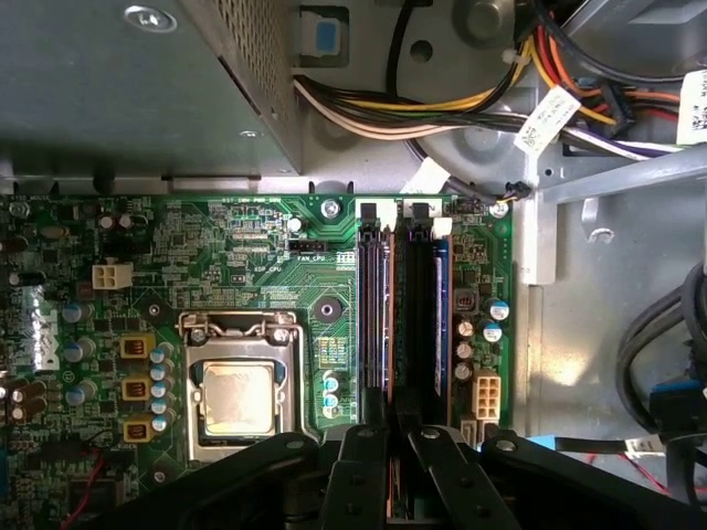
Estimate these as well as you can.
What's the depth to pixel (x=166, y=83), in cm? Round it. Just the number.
8
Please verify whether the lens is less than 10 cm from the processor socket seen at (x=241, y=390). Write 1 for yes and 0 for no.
0
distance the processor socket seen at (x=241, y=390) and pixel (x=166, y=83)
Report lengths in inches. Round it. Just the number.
5
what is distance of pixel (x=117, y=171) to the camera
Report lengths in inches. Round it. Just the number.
7
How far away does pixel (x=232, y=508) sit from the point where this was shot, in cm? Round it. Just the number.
9
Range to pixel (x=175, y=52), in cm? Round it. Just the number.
7
